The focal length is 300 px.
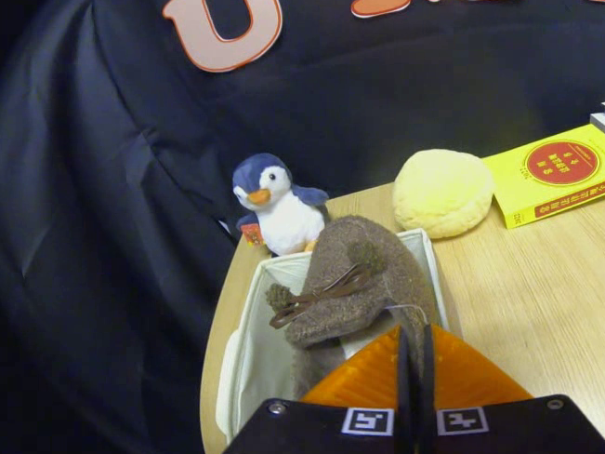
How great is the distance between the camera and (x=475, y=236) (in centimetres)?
40.6

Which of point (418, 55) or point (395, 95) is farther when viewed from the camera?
point (395, 95)

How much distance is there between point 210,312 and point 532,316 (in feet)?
3.013

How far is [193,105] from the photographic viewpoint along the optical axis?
0.741 meters

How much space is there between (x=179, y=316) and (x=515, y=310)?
0.909 meters

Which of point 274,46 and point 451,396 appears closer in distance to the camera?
point 451,396

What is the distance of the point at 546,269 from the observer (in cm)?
29.9

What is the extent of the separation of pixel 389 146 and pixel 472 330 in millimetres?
498

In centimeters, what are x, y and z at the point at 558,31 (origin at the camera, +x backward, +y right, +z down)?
(-32.4, 46.6, -46.9)

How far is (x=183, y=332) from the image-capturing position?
2.900ft

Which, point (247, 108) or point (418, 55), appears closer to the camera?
point (418, 55)

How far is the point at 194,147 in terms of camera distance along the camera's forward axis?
833mm

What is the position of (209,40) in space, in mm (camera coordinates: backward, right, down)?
(-575, -275, -472)

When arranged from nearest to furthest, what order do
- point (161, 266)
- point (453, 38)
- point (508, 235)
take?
1. point (508, 235)
2. point (453, 38)
3. point (161, 266)

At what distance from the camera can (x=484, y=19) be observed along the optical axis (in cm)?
37.3

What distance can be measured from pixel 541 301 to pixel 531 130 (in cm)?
48.6

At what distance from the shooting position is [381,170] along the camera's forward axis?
0.703 meters

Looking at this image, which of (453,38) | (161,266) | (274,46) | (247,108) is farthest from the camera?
(161,266)

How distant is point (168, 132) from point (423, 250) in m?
0.821

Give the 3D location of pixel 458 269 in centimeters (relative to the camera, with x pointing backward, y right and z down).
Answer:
(-37.9, 21.1, 7.2)

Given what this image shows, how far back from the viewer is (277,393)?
0.886ft

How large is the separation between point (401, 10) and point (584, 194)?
509 millimetres

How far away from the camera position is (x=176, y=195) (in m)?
0.890
